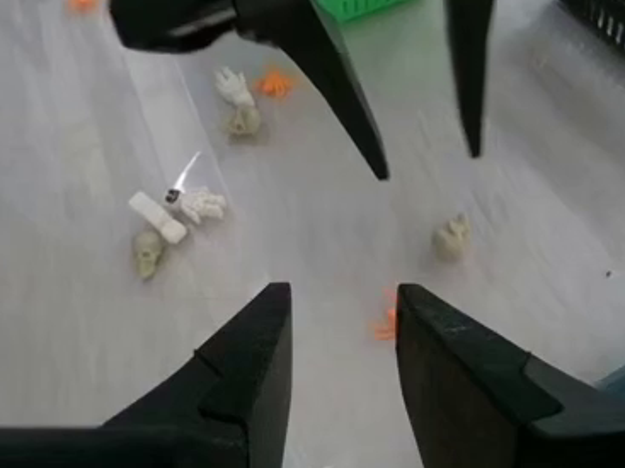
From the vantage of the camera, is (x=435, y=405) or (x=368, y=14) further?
(x=368, y=14)

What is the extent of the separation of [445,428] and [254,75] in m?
0.30

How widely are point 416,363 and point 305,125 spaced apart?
9.62 inches

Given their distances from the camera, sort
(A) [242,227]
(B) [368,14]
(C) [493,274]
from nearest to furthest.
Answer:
(C) [493,274] → (A) [242,227] → (B) [368,14]

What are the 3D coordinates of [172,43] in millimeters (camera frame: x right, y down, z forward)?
(-57, -77, 221)

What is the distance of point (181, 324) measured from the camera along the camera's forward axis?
27.6 centimetres

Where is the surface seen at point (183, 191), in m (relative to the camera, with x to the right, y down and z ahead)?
(-0.073, -0.024, 0.312)

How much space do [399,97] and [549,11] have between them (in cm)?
10.8

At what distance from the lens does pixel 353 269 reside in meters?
0.27

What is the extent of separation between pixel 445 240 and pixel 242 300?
0.10m

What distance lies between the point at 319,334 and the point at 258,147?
11.8 cm

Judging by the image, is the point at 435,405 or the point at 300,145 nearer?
the point at 435,405

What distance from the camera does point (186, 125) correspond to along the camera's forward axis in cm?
33.6

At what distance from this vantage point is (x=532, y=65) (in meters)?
0.31

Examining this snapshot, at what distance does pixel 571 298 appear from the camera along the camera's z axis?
0.25 metres

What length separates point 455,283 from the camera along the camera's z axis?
26.2 cm

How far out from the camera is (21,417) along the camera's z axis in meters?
0.27

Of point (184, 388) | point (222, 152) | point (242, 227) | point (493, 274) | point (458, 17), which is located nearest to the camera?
point (184, 388)

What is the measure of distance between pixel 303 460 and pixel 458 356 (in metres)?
0.18

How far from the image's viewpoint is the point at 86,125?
35.1 cm

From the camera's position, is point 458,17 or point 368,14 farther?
point 368,14

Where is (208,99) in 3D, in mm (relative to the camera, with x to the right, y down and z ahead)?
(-65, -84, 343)

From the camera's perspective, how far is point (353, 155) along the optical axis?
306 mm
